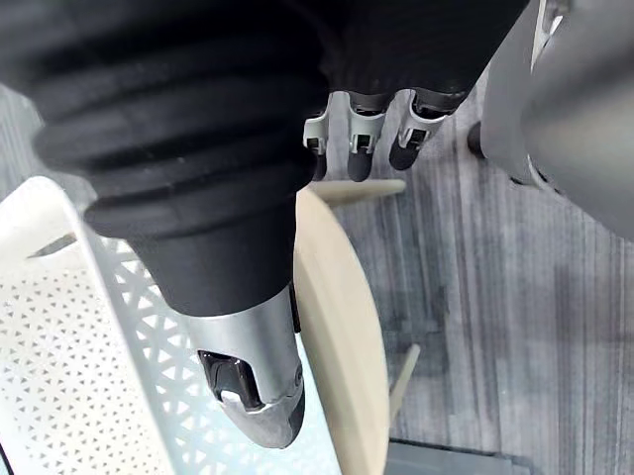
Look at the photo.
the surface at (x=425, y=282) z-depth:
0.612 m
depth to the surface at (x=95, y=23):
0.038 m
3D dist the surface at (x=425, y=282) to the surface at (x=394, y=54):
0.591 m
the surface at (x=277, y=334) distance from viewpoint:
0.072 m
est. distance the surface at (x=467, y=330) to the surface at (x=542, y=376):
0.145 m
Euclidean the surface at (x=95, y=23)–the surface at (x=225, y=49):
0.016 m
